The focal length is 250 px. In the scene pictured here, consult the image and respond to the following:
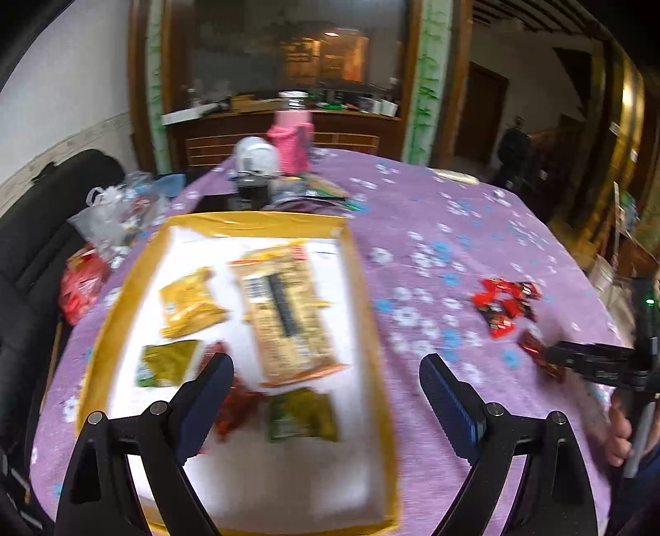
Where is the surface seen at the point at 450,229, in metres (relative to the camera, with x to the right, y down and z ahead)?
(0.218, -0.097, 0.398)

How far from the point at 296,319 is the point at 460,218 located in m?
0.40

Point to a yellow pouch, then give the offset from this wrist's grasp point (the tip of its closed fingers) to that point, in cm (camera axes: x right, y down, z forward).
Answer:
(190, 303), offset (-11.8, -1.8, 6.8)

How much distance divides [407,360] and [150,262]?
0.948ft

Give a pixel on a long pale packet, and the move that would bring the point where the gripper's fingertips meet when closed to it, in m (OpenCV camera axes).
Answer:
(289,313), offset (-0.029, -0.011, 0.073)

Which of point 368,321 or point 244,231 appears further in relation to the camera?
point 244,231

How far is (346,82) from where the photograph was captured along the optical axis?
39.22 inches

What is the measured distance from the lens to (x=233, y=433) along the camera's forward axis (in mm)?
155

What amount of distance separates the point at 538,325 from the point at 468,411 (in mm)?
305

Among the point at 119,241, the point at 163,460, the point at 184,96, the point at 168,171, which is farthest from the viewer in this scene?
the point at 168,171

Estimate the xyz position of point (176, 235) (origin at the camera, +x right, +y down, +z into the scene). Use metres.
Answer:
(-0.194, -0.064, 0.284)

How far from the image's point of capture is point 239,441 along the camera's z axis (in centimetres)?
15.2

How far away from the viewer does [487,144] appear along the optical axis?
3.45 m

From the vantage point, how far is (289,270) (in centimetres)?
22.3

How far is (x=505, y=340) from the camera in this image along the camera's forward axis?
23.5 centimetres

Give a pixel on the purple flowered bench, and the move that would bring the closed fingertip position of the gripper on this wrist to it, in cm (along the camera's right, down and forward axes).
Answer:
[454,231], offset (22.3, -12.6, 26.2)

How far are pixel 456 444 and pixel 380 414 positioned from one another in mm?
94

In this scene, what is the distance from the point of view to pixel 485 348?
0.23 meters

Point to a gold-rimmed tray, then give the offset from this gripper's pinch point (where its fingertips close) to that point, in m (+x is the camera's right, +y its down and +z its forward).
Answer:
(124,289), offset (-0.196, -0.030, 0.059)

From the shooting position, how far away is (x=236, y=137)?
3.360 feet

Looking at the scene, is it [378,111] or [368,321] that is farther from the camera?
[378,111]
